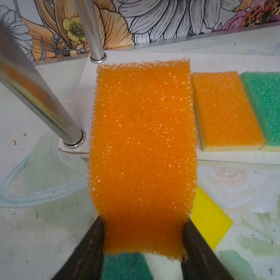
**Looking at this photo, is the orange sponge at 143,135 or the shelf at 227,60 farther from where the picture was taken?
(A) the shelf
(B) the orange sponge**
(A) the shelf

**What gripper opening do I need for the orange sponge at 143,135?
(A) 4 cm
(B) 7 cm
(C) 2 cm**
(B) 7 cm

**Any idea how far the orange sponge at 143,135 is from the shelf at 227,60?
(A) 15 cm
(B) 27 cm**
(B) 27 cm

